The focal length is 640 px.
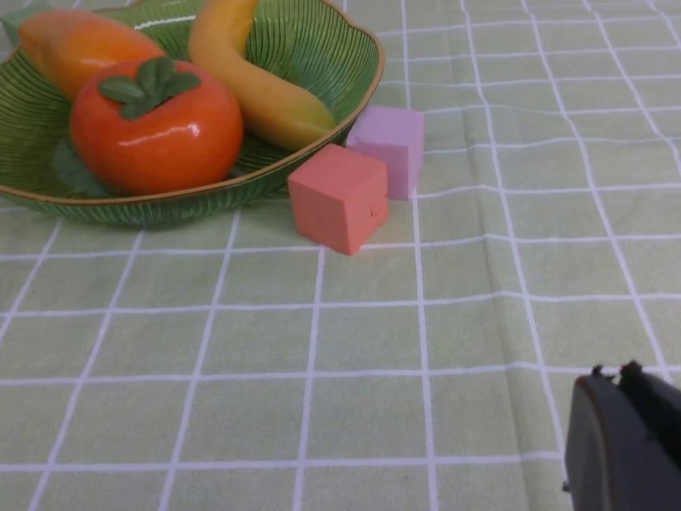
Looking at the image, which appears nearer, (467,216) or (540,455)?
(540,455)

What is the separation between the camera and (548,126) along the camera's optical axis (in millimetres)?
381

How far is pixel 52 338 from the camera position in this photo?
0.294m

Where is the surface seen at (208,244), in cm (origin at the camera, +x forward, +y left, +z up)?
(33.1, 6.7, 0.6)

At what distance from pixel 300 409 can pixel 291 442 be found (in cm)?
1.5

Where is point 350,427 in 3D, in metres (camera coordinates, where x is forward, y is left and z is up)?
(0.245, -0.004, -0.066)

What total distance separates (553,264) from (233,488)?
0.172 metres

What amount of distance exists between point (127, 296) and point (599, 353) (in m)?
0.213

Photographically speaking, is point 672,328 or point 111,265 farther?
point 111,265

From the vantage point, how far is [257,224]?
339 millimetres

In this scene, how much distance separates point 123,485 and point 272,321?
0.292 feet

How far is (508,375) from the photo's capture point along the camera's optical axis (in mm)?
255

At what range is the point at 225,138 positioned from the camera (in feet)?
1.081

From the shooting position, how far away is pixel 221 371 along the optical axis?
27.1 cm

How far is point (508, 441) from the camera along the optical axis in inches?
9.21

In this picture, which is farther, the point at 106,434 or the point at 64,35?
the point at 64,35

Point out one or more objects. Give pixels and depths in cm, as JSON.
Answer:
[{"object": "plate", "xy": [22, 120], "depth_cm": 40.2}]

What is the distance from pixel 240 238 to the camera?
33.1cm
